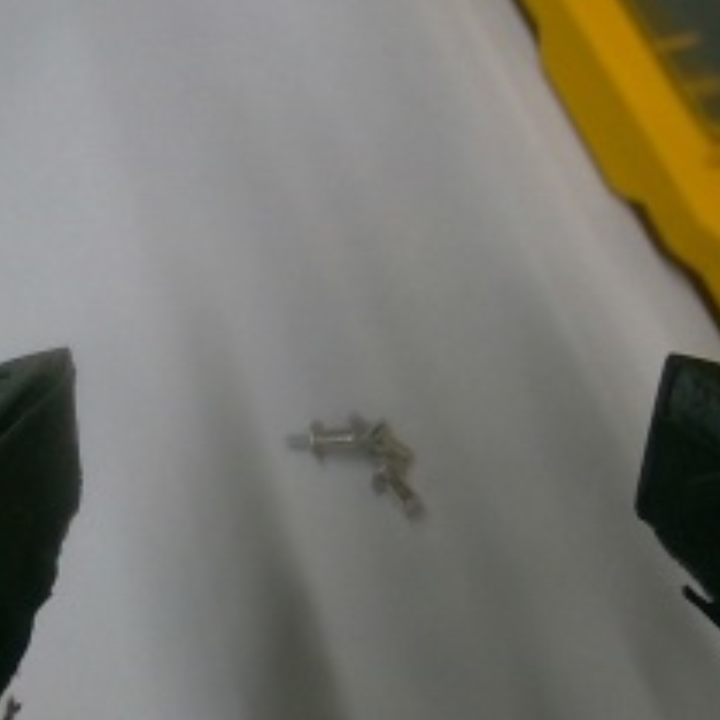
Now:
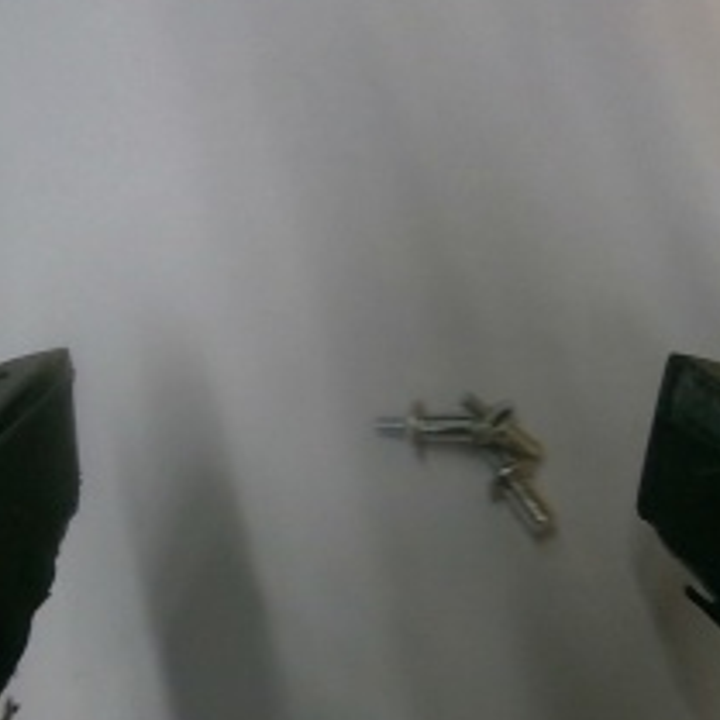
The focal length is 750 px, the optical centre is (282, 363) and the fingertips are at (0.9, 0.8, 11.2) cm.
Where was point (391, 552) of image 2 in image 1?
[300, 538]
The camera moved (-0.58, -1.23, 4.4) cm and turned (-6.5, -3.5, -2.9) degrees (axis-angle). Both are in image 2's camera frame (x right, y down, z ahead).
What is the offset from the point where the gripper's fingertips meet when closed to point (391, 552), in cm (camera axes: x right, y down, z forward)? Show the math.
Same point in image 1: (300, 538)
Lens distortion: small
Without the rotation = (300, 538) rotated by (6.5, 3.5, 2.9) degrees = (339, 452)
Shift in y = 452 - 552 = -100 px
Pixels from centre = 452 - 363 = 89 px
Depth = (focal length * move down - pixels from centre * move ahead) / shift = (750 * (-1.23) - 89 * 4.4) / (-100) = (-922.5 - 391.6) / (-100) = -1314.1 / (-100) = 13.1 cm
Right of the camera = (x - centre x) * depth / focal length = (391 - 282) * 13.1 / 750 = 1.9 cm
Down from the camera = (y - centre y) * depth / focal length = (552 - 363) * 13.1 / 750 = 3.3 cm
From the fingertips = (right, down, depth) - fingertips = (1.9, 3.3, 13.1) - (0.9, 0.8, 11.2) = (1.0, 2.5, 1.9) cm
Between the fingers? no
